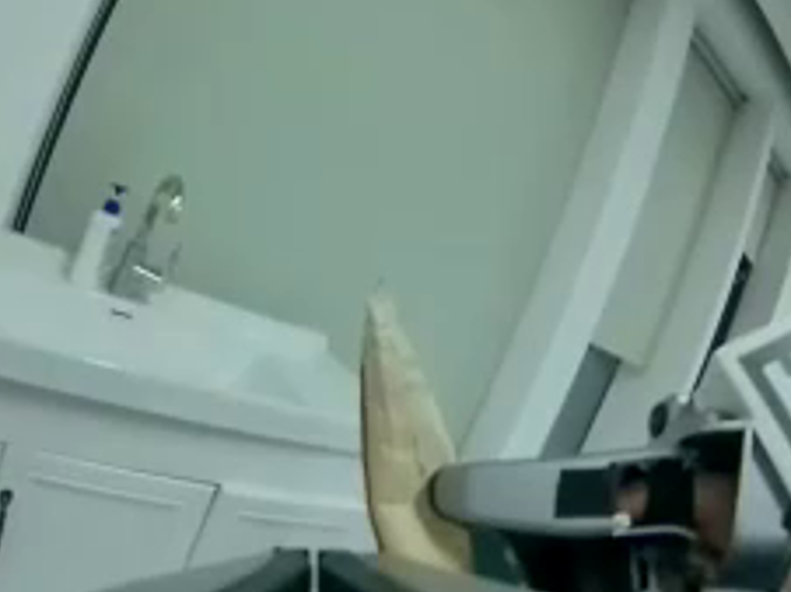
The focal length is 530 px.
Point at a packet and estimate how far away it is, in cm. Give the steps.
Position in the image: (407, 436)
Endpoints: (361, 445), (447, 429)
Apparent span = √((447 - 361)² + (445 - 429)²) = 87 px
Physical span ≈ 4.0 cm
Distance from the camera = focal length · physical span / apparent span = 530 · 4.0 / 87 = 24.4 cm
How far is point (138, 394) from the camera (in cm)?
60.5
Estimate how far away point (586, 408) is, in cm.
240.4
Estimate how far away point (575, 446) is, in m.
2.445
